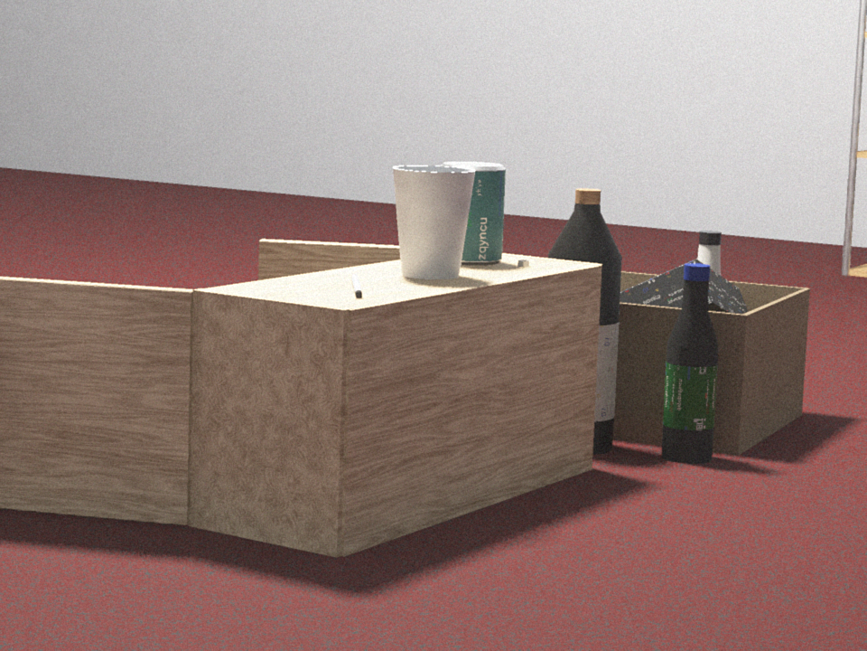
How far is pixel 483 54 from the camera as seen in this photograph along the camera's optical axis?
5.29 m

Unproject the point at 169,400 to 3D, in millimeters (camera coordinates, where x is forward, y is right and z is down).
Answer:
(2001, -259, 73)

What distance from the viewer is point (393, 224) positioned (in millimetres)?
4943

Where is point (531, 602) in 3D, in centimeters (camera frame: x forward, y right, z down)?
(180.2, 8.7, 24.5)

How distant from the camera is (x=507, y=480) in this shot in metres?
2.18

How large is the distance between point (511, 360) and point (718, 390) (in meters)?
0.39

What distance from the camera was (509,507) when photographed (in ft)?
7.04

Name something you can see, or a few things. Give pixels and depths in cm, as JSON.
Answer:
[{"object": "cup", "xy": [432, 219], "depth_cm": 211.6}]

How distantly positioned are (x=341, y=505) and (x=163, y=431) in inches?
8.20

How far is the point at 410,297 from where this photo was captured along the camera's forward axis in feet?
6.53

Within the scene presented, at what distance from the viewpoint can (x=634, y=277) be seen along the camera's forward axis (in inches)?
109.61

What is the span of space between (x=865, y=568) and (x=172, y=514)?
0.68 m

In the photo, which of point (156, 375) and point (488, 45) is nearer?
point (156, 375)

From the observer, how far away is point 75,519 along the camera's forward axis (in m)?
2.03

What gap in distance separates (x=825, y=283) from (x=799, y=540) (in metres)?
2.12

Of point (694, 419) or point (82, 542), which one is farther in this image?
point (694, 419)

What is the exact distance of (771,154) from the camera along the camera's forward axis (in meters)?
4.91

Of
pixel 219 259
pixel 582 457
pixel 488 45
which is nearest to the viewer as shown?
pixel 582 457
